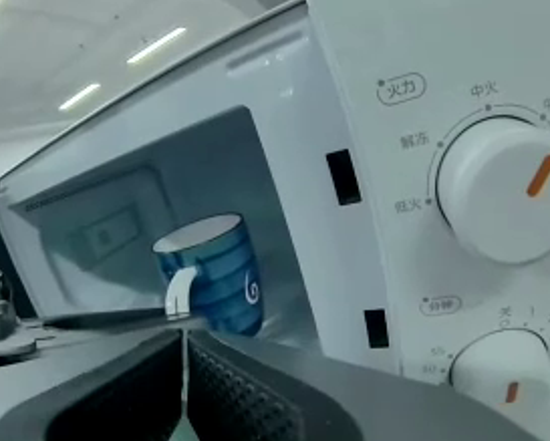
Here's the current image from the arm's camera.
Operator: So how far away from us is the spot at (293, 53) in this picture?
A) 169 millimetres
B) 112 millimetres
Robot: B
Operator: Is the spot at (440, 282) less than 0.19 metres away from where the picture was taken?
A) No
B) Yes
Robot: B
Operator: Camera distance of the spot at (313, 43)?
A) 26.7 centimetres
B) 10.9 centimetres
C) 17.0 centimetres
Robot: B
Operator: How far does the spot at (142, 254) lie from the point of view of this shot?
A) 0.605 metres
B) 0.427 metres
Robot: B
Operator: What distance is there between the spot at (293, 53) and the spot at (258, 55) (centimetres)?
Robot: 1.5 centimetres.
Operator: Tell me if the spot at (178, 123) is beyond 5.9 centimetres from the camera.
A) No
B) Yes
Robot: B
